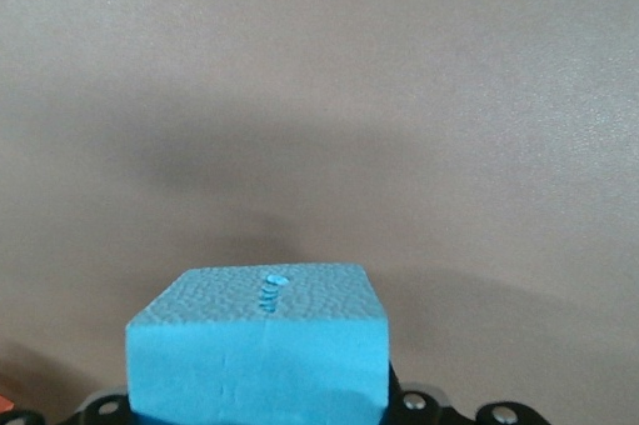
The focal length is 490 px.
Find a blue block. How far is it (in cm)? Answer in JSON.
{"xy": [259, 363], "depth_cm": 10.1}
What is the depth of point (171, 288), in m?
0.130
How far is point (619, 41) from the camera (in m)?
0.201
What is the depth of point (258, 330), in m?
0.102
